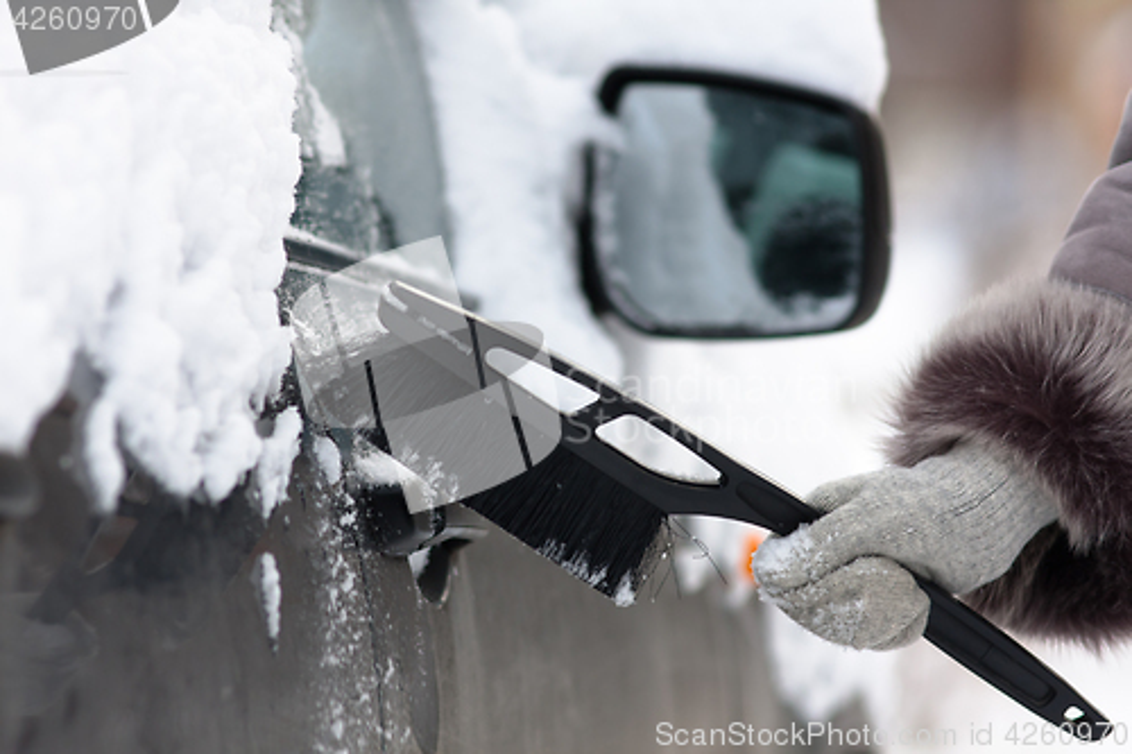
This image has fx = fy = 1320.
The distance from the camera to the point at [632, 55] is 1110 mm.
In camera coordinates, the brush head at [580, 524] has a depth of 725 mm.
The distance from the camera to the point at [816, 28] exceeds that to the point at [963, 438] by 263 mm.
